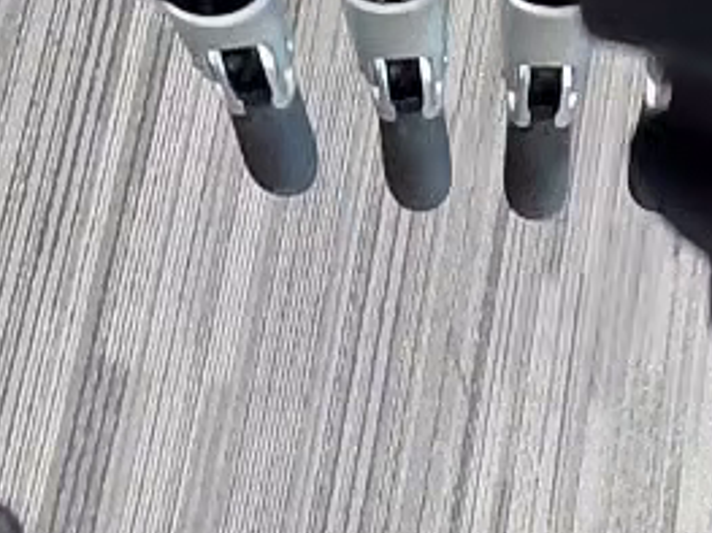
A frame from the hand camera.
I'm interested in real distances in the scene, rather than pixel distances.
Q1. I want to know how far pixel 515,412 is from pixel 337,493.
A1. ~6.3 inches

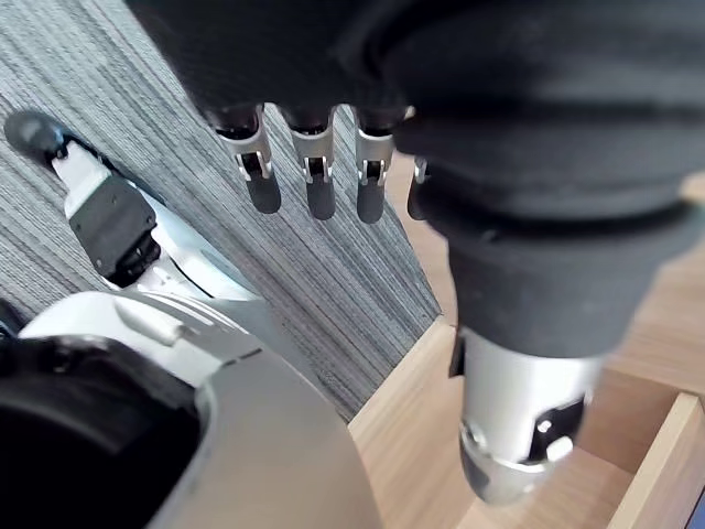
Q2. I want to know how far pixel 371,365 is from pixel 174,315.
A2. ~25.2 inches

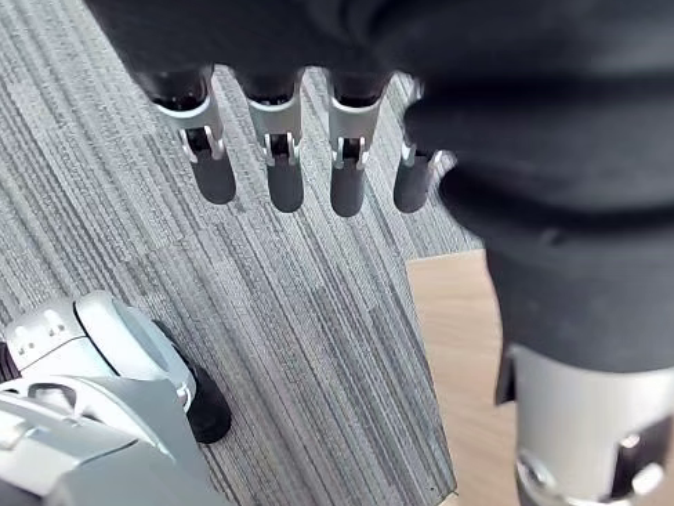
Q3. I want to know how far pixel 257,351 is from pixel 326,466.
A3. ~8.6 inches

